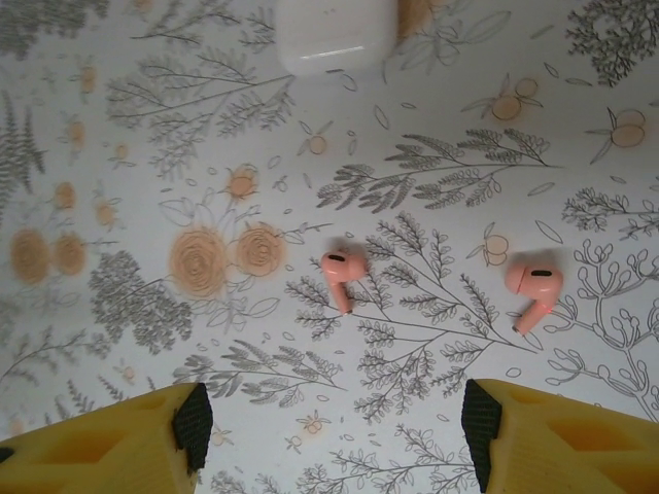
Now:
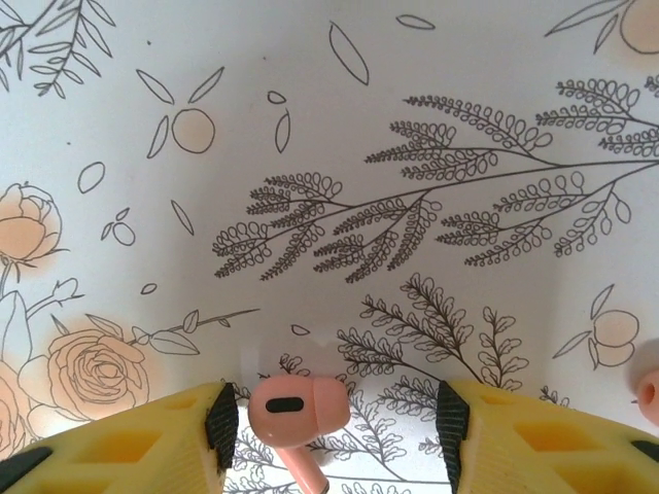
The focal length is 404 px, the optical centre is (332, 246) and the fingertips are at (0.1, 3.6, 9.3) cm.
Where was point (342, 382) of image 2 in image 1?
[365, 261]
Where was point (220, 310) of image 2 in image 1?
[316, 223]
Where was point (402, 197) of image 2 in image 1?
[398, 176]
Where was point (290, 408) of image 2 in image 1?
[338, 260]
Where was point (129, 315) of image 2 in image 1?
[277, 223]
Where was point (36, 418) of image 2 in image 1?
[227, 270]
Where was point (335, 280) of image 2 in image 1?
[367, 212]
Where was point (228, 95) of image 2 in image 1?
[332, 131]
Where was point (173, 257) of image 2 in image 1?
[300, 198]
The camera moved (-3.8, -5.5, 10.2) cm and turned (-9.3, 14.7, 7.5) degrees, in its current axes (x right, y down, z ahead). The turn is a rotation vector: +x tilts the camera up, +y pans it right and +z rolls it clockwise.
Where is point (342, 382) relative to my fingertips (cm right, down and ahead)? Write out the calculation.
In image 1: (365, 261)
Lens distortion: small
Corrected for the turn = (365, 261) rotated by (9.3, -14.7, -7.5) degrees = (258, 197)
Disparity in y = 197 − 382 = -185 px
Pixels from centre = 197 − 246 = -49 px
Depth = (focal length × move down − pixels from centre × move ahead) ÷ disparity = (404 × (-5.5) − (-49) × 10.2) ÷ (-185) = (-2222 − (-499.8)) ÷ (-185) = -1722.2 ÷ (-185) = 9.3 cm
Right of the camera = (x − centre x) × depth ÷ focal length = (342 − 332) × 9.3 ÷ 404 = 0.2 cm
Down from the camera = (y − centre y) × depth ÷ focal length = (382 − 246) × 9.3 ÷ 404 = 3.1 cm
From the fingertips = (right, down, depth) − fingertips = (0.2, 3.1, 9.3) − (0.1, 3.6, 9.3) = (0.1, -0.5, 0.0) cm
Between the fingers? yes
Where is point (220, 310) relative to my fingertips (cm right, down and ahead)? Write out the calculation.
In image 1: (316, 223)
Lens distortion: small
Corrected for the turn = (316, 223) rotated by (9.3, -14.7, -7.5) degrees = (200, 163)
Disparity in y = 163 − 310 = -147 px
Pixels from centre = 163 − 246 = -83 px
Depth = (focal length × move down − pixels from centre × move ahead) ÷ disparity = (404 × (-5.5) − (-83) × 10.2) ÷ (-147) = (-2222 − (-846.6)) ÷ (-147) = -1375.4 ÷ (-147) = 9.4 cm
Right of the camera = (x − centre x) × depth ÷ focal length = (220 − 332) × 9.4 ÷ 404 = -2.6 cm
Down from the camera = (y − centre y) × depth ÷ focal length = (310 − 246) × 9.4 ÷ 404 = 1.5 cm
From the fingertips = (right, down, depth) − fingertips = (-2.6, 1.5, 9.4) − (0.1, 3.6, 9.3) = (-2.7, -2.1, 0.1) cm
Between the fingers? no
